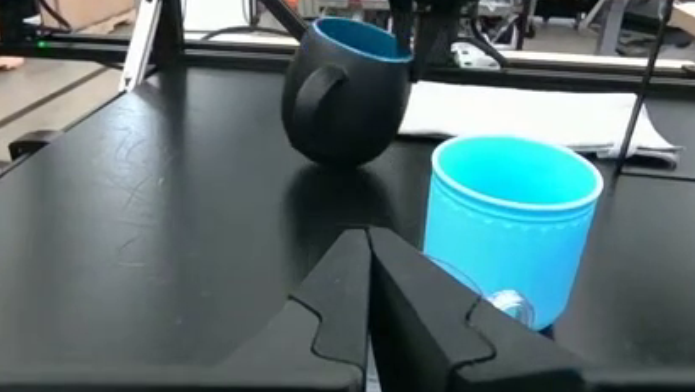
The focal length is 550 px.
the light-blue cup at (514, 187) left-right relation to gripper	right
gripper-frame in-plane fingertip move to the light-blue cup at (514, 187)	right 0.112 meters and down 0.077 meters
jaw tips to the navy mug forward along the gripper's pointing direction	0.307 meters
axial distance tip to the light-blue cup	0.206 meters
